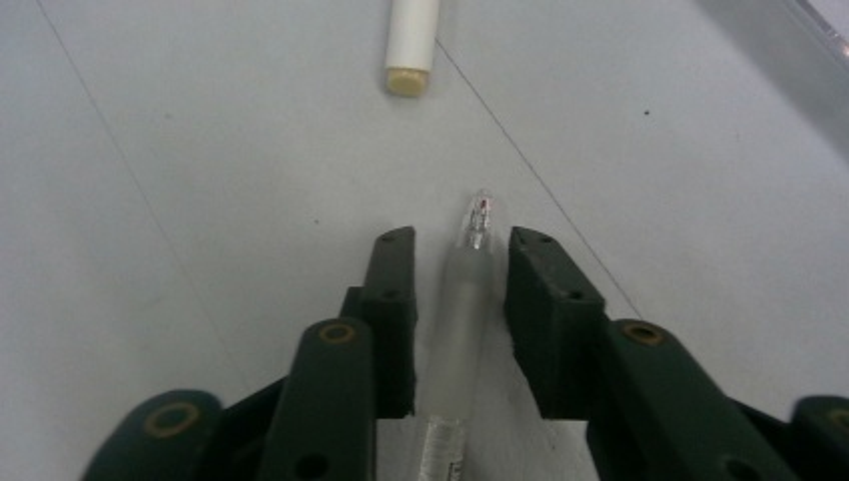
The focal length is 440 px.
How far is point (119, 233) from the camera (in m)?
0.115
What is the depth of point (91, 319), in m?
0.111
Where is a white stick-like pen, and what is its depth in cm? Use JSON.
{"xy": [413, 21], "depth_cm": 11.3}
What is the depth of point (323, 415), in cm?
5.2
